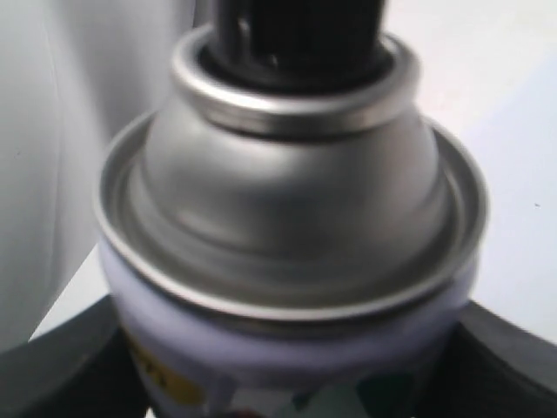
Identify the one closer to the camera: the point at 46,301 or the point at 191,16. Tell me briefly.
Should be the point at 191,16.
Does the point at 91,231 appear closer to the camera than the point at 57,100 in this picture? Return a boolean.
false
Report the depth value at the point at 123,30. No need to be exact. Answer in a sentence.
The camera is 25in from the point at 123,30.
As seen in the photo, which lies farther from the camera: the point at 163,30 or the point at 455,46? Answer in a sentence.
The farther one is the point at 163,30.
